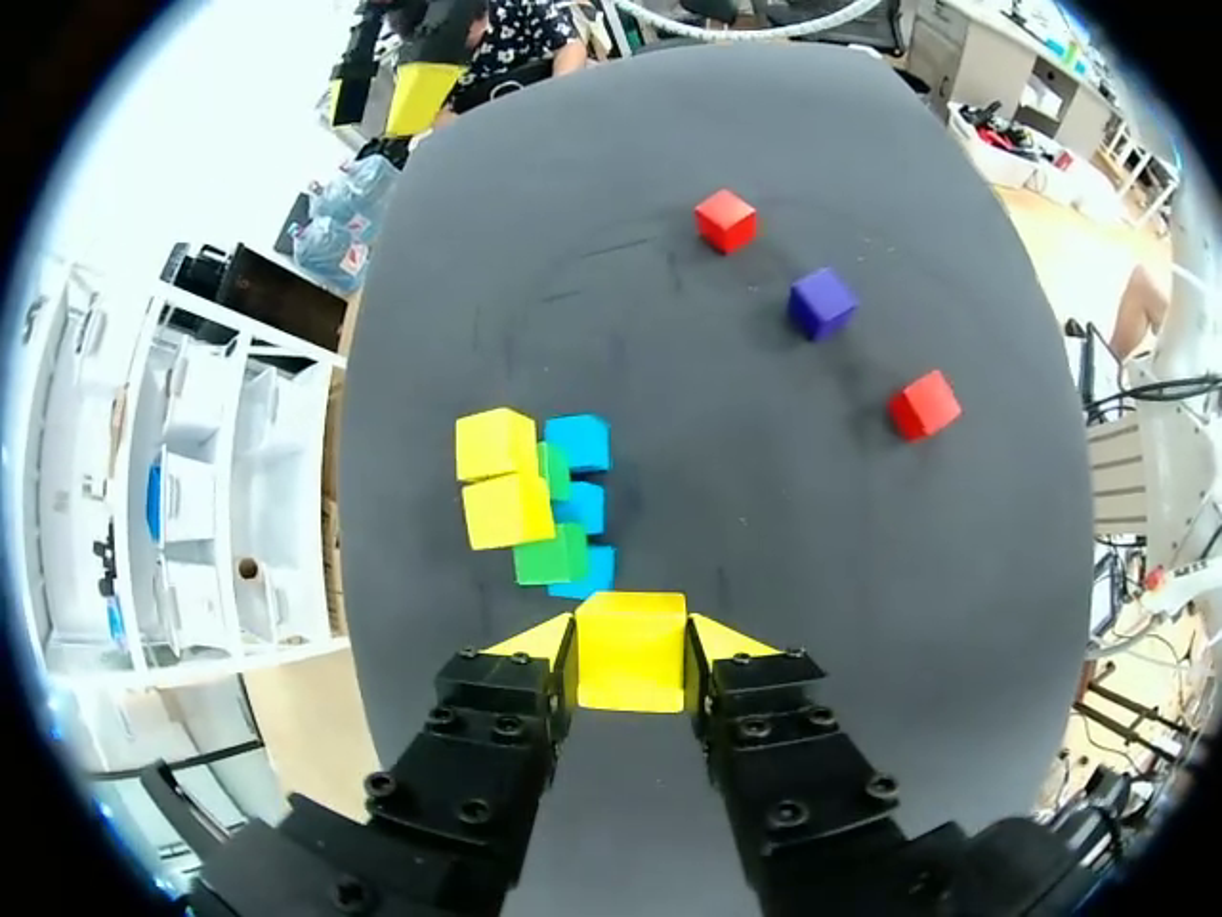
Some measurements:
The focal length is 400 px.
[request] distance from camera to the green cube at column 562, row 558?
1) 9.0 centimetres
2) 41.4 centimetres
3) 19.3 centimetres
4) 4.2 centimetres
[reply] 3)
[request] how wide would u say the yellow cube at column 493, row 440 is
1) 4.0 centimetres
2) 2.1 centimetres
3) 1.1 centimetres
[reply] 1)
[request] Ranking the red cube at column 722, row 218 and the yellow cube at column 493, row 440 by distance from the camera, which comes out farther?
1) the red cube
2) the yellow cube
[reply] 1)
